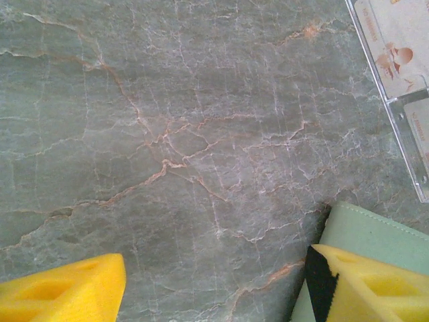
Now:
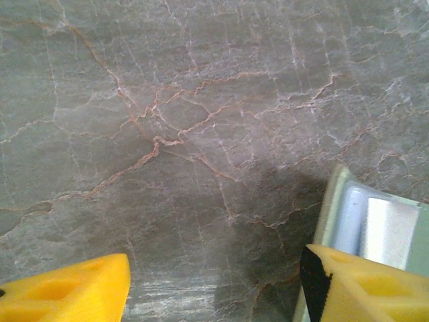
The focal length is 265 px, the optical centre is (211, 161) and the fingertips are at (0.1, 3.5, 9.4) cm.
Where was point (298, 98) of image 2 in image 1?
[277, 138]
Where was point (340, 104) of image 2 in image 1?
[308, 145]
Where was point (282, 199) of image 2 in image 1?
[261, 218]
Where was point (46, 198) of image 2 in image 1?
[68, 204]
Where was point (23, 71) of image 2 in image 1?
[62, 97]
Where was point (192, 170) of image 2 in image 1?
[191, 189]
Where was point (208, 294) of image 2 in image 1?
[196, 297]
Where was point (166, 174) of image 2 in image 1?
[170, 191]
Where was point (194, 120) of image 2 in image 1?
[196, 148]
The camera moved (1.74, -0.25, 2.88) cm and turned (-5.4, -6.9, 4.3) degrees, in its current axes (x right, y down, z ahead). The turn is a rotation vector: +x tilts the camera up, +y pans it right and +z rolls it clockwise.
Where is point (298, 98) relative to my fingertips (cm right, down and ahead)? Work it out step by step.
Same point in image 1: (277, 138)
Lens distortion: small
Without the rotation = (277, 138) rotated by (5.4, 6.9, -4.3) degrees = (310, 105)
Parallax in x = 310 - 298 = 12 px
Pixels from centre = 310 - 211 = 99 px
Depth = (focal length * move right - pixels from centre * move ahead) / parallax = (265 * 1.74 - 99 * 2.88) / 12 = (461.1 - 285.12) / 12 = 175.98 / 12 = 14.7 cm
Right of the camera = (x - centre x) * depth / focal length = (298 - 211) * 14.7 / 265 = 4.8 cm
Down from the camera = (y - centre y) * depth / focal length = (98 - 161) * 14.7 / 265 = -3.5 cm
Offset = (right, down, depth) - fingertips = (4.8, -3.5, 14.7) - (0.1, 3.5, 9.4) = (4.7, -7.0, 5.3) cm
Between the fingers? no
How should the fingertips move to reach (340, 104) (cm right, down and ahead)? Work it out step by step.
Same point in image 1: (308, 145)
Lens distortion: small
Without the rotation = (308, 145) rotated by (5.4, 6.9, -4.3) degrees = (345, 109)
Parallax in x = 345 - 340 = 5 px, too small to triangulate
Estimated depth: about 15.3 cm
Right of the camera = (x - centre x) * depth / focal length = (340 - 211) * 15.3 / 265 = 7.4 cm
Down from the camera = (y - centre y) * depth / focal length = (104 - 161) * 15.3 / 265 = -3.3 cm
Offset = (right, down, depth) - fingertips = (7.4, -3.3, 15.3) - (0.1, 3.5, 9.4) = (7.3, -6.8, 5.9) cm
Between the fingers? no
